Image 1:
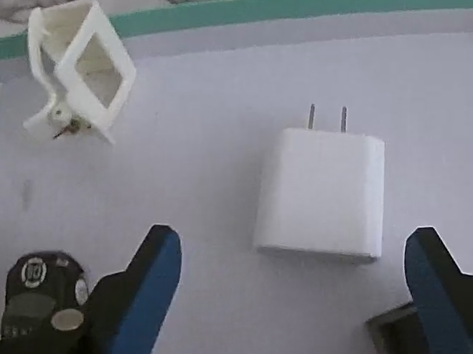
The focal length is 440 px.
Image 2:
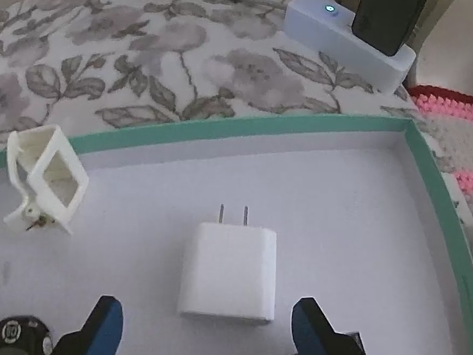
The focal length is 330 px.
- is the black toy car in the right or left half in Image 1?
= left
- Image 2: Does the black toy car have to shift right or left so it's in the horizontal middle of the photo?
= right
